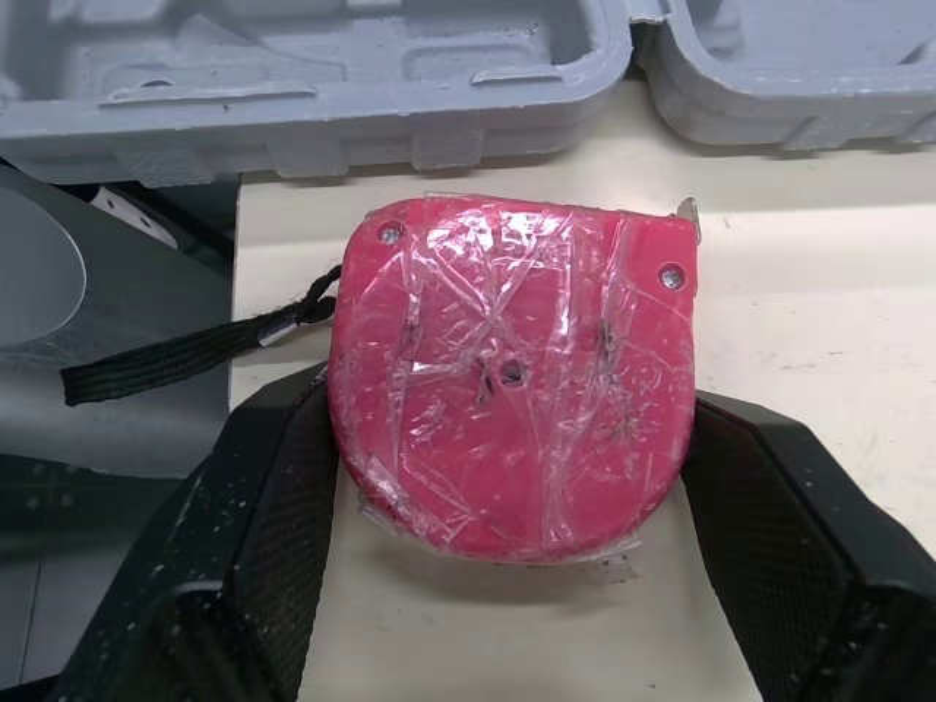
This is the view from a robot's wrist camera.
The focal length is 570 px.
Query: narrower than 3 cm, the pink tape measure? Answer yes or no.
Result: No
